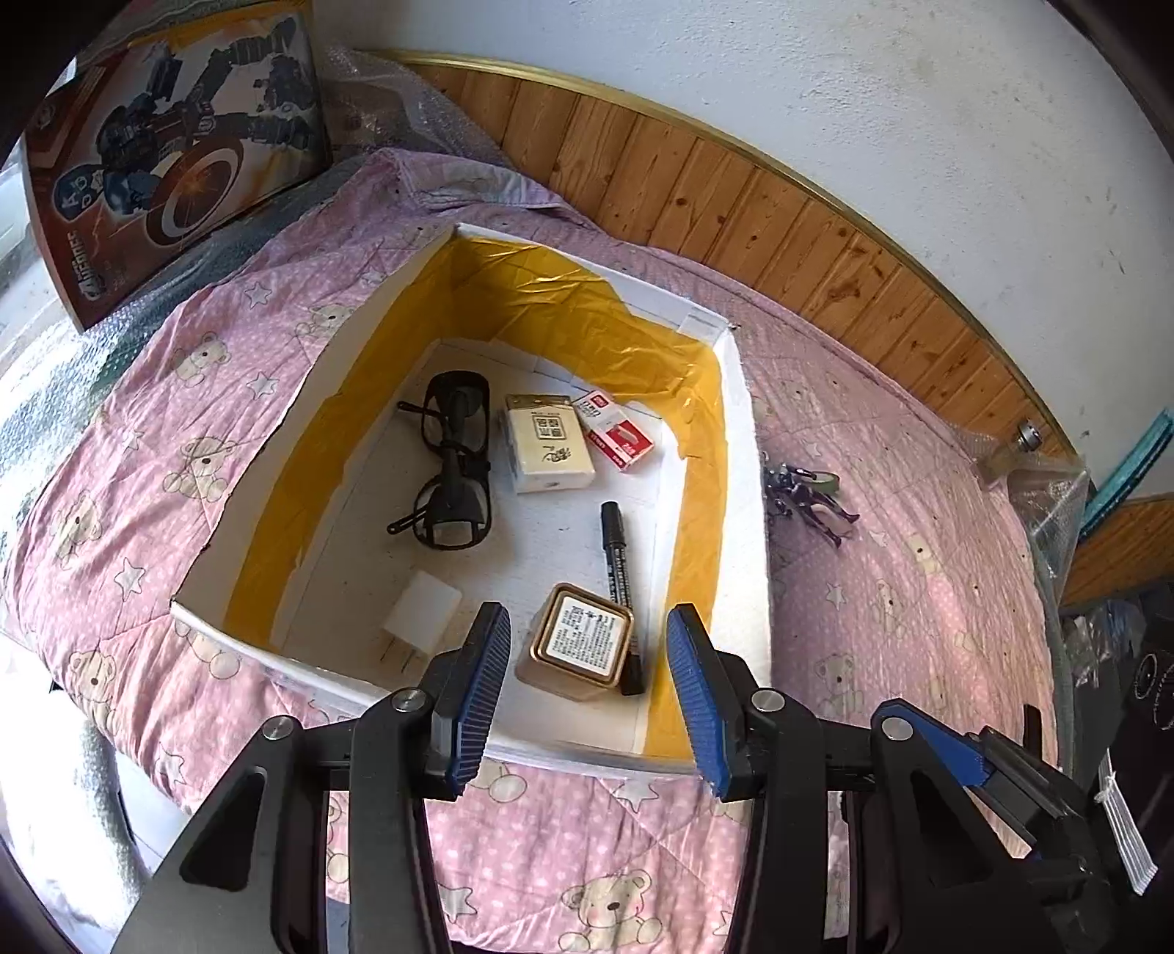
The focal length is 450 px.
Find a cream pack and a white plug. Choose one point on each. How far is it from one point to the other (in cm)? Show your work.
Cream pack: pixel (547, 441), depth ≈ 31.4 cm
White plug: pixel (423, 610), depth ≈ 22.9 cm
Offset in the image plane ≈ 11.8 cm
Depth offset = 31.4 − 22.9 = 8.5 cm
Straight-line distance = √(offset in the image plane² + depth offset²) = √(11.8² + 8.5²) = 14.5 cm
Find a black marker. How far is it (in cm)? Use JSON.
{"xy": [621, 566], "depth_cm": 29.4}
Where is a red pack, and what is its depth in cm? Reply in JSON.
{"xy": [613, 437], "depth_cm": 35.2}
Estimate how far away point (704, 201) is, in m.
0.55
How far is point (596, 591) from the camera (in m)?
0.29
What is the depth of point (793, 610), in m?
0.34
